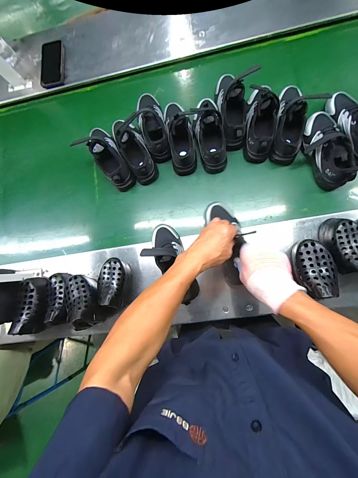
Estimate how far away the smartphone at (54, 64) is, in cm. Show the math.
Edge pixels: (53, 41), (53, 88)
Physical size across the line of sight ≈ 15.7 cm
Size in the image = 88 − 41 = 47 px
Focal length ≈ 210 px
Distance from the camera = focal length × physical size ÷ size in the image = 210 × 15.7 ÷ 47 = 70.1 cm
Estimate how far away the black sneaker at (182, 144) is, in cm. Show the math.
Edge pixels: (175, 102), (187, 175)
Physical size across the line of sight ≈ 20.9 cm
Size in the image = √((187 − 175)² + (175 − 102)²) = 74 px
Distance from the camera = focal length × physical size ÷ size in the image = 210 × 20.9 ÷ 74 = 59.3 cm
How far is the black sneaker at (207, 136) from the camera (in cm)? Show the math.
Edge pixels: (203, 98), (215, 174)
Physical size across the line of sight ≈ 21.3 cm
Size in the image = √((215 − 203)² + (174 − 98)²) = 77 px
Distance from the camera = focal length × physical size ÷ size in the image = 210 × 21.3 ÷ 77 = 58.1 cm
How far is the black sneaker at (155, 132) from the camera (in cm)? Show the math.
Edge pixels: (145, 93), (160, 163)
Physical size across the line of sight ≈ 21.7 cm
Size in the image = √((160 − 145)² + (163 − 93)²) = 72 px
Distance from the camera = focal length × physical size ÷ size in the image = 210 × 21.7 ÷ 72 = 63.3 cm
